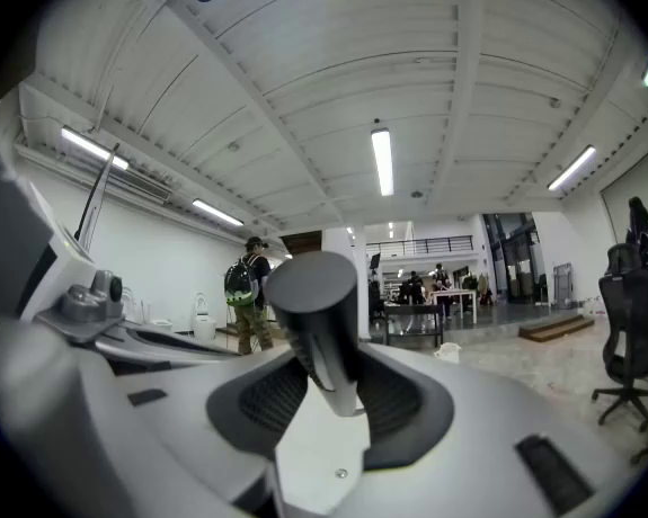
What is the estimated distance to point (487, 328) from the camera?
90.50 inches

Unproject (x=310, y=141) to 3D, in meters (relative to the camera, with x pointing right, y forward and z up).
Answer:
(-0.185, 1.887, 1.476)

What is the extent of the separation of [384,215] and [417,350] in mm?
2758

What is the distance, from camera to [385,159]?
5.622 feet

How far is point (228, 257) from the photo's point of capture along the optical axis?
4.54 metres

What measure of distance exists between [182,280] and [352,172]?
4.22m

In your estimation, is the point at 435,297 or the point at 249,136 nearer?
the point at 249,136

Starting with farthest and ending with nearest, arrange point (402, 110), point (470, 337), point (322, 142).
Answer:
point (470, 337) → point (322, 142) → point (402, 110)

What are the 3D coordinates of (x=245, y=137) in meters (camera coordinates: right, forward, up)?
(-1.006, 1.779, 1.514)

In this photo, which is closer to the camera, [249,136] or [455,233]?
[249,136]

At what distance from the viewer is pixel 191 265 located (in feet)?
11.62

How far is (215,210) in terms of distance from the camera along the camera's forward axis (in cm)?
287.4

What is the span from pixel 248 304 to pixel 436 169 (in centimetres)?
318.6

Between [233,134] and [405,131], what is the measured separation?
81.55 inches

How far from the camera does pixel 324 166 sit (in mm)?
2345

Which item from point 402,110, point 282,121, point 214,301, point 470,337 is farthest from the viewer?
point 214,301

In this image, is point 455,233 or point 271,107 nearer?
point 271,107

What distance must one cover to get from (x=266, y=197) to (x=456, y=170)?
3420mm

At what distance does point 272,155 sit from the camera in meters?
2.13

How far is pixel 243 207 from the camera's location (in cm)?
325.3

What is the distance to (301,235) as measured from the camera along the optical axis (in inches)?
185.22

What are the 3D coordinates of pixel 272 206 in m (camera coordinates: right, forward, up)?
(-1.134, 3.556, 1.138)

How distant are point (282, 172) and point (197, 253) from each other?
302.2 cm
